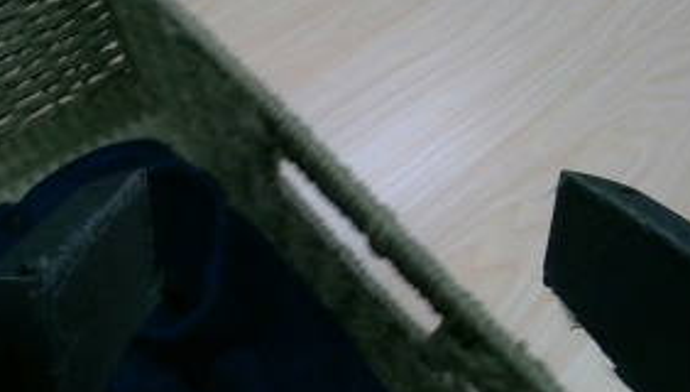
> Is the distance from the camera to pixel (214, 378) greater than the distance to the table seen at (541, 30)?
No.
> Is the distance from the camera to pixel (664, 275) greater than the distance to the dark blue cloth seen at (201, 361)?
No.
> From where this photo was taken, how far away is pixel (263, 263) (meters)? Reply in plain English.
In this image, the depth of pixel (263, 263) is roughly 0.243 m.
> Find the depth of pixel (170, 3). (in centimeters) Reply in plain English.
Seen from the camera, pixel (170, 3) lies at a depth of 18.9 cm.
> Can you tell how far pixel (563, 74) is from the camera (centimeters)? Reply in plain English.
The z-distance from the camera to pixel (563, 74) is 35.8 cm.
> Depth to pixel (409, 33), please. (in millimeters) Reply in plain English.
From where the picture was taken, pixel (409, 33) is about 362 mm away.
